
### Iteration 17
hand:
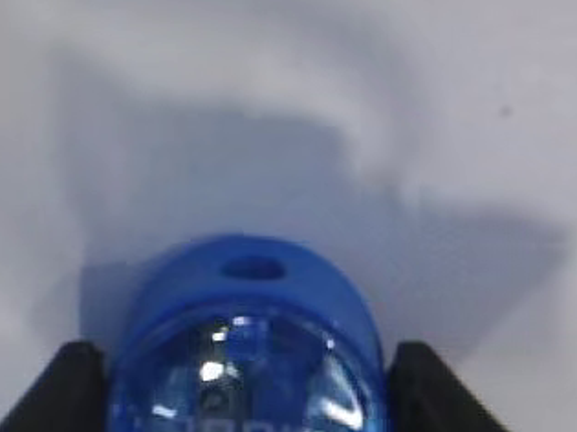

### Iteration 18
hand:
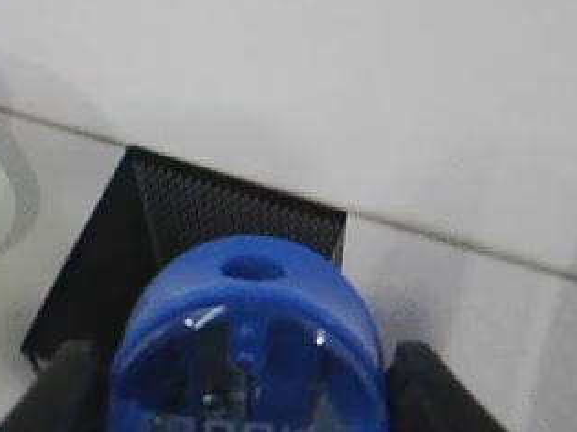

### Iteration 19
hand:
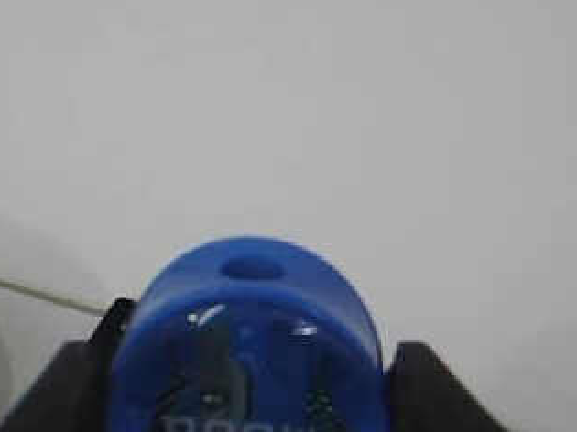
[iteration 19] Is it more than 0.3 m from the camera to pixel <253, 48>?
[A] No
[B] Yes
B

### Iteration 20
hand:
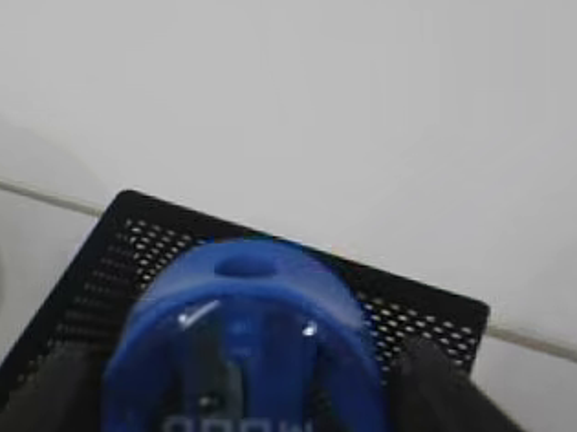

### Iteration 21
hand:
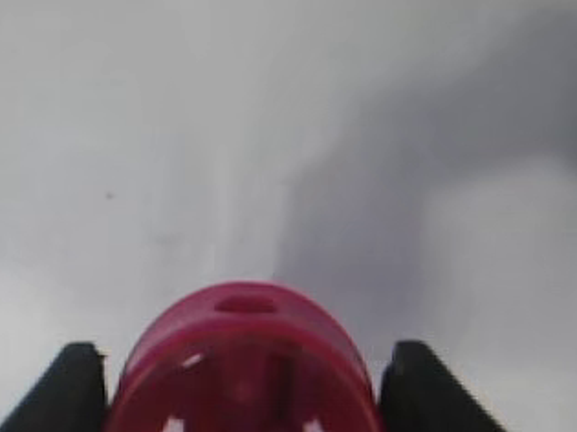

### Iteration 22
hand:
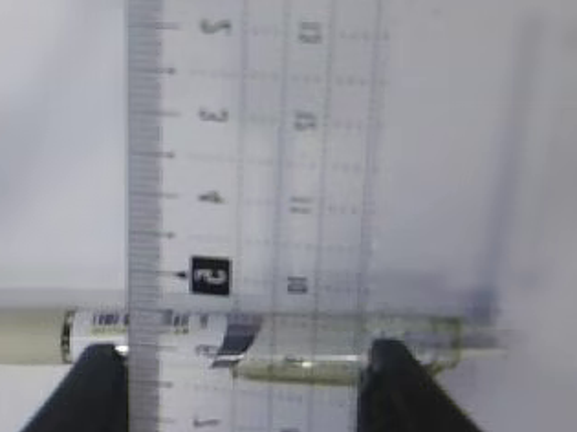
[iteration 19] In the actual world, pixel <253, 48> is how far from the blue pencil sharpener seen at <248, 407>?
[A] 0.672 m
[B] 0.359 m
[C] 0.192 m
B
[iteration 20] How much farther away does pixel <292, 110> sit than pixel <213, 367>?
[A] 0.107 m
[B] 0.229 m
B
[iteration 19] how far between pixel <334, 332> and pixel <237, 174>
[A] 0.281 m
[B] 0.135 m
A
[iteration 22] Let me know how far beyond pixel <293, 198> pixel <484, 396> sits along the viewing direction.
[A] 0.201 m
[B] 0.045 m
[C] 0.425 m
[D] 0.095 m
D
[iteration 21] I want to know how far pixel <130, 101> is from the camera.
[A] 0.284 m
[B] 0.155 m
B
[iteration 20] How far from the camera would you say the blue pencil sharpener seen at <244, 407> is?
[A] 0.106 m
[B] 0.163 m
A
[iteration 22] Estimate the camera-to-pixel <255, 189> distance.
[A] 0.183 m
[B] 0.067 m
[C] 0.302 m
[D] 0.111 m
D
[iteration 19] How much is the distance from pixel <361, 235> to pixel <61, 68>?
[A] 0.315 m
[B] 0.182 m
B
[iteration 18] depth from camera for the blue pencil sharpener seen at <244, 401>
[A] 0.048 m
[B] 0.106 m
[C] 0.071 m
B
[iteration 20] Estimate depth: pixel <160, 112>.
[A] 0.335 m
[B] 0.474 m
A
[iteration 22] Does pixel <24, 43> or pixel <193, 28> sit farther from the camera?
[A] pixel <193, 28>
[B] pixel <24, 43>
B
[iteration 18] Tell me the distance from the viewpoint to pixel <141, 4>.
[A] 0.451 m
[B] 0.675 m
A
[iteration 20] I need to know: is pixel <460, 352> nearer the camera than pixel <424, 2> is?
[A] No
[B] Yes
B
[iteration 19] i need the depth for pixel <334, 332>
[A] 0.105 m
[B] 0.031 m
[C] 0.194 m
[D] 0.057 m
A
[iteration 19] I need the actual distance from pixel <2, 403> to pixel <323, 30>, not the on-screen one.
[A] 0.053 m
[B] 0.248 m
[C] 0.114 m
B
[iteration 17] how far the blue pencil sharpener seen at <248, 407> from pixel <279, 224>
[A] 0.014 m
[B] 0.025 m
B
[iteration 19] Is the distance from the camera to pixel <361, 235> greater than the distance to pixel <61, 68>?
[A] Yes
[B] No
B
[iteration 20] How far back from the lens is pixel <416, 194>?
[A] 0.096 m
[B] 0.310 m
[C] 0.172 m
B
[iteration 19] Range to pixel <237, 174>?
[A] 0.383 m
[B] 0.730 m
A
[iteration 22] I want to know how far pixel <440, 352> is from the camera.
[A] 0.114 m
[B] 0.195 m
B
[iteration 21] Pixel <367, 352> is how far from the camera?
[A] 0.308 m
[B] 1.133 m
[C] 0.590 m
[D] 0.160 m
D
